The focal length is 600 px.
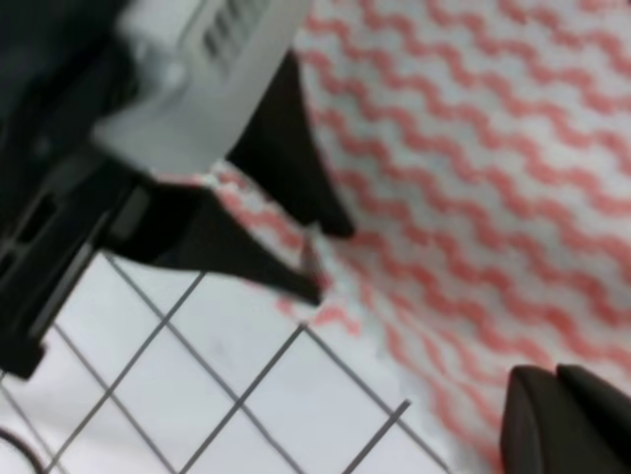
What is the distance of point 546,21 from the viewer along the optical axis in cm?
21.1

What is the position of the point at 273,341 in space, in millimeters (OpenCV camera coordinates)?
(-12, 34, 233)

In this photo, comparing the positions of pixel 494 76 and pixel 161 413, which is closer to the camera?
pixel 494 76

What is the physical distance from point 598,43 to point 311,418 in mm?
164

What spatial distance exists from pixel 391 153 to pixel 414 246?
0.036 meters

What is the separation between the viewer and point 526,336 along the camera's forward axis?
0.649 ft

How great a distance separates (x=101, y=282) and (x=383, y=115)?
14.3cm

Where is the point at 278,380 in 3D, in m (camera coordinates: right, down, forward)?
(-0.010, 0.048, 0.230)

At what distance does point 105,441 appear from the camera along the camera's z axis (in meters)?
0.257

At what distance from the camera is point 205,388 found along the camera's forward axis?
9.58 inches

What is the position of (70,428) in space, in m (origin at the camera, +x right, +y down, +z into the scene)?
(-0.103, 0.076, 0.264)

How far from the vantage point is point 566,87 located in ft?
0.674

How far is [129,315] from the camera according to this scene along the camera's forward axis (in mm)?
261

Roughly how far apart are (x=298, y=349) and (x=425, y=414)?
0.052 meters

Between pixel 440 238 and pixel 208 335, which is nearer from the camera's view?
pixel 440 238

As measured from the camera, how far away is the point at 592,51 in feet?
0.670

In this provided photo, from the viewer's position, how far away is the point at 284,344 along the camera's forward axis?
231 millimetres

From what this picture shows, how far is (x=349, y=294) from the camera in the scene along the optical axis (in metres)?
0.222

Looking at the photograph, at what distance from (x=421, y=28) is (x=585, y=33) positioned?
2.23 inches

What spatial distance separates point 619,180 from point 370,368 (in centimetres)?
10.4

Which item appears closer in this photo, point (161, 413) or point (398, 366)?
point (398, 366)
